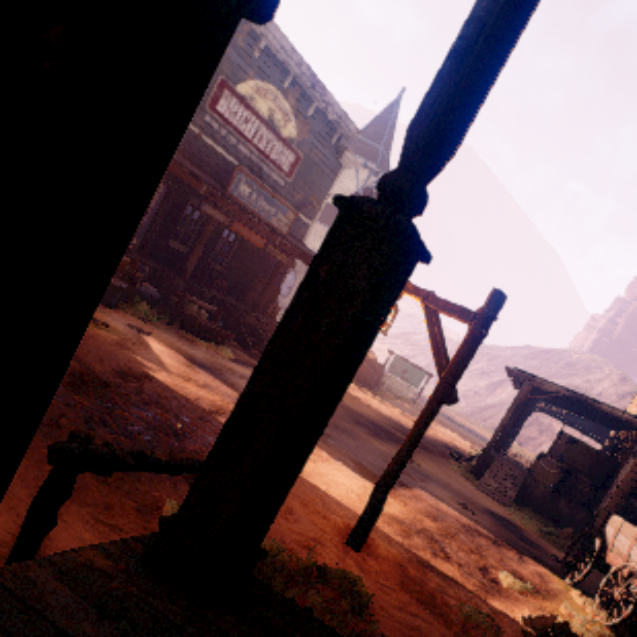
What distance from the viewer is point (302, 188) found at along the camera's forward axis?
26.2 meters

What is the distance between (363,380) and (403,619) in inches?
1069

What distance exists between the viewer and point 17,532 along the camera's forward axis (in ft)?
14.1

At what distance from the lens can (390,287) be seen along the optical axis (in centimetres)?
261

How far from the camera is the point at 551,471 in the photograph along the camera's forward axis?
760 inches

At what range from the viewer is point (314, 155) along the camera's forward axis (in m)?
26.0

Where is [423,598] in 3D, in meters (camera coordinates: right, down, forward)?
(1.15, 3.12, 6.88)

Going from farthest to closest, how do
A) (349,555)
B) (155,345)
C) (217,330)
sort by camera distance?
(217,330)
(155,345)
(349,555)

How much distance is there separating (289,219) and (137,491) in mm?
17841

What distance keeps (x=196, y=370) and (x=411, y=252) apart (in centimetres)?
1122

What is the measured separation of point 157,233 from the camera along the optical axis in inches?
857

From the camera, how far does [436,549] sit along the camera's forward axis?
9336 mm

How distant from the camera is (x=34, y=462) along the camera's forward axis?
5473 millimetres

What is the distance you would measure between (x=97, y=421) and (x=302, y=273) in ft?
145

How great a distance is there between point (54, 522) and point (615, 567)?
32.6 ft

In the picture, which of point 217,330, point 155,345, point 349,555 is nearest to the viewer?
point 349,555

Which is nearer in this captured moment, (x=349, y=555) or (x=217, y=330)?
(x=349, y=555)

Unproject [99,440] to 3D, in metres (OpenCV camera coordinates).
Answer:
(-2.22, 1.26, 6.79)

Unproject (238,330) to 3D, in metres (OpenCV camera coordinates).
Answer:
(-2.58, 0.50, 21.78)

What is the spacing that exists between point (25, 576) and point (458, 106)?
2.24 m

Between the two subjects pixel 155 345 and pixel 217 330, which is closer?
pixel 155 345

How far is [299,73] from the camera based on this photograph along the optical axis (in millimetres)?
23413
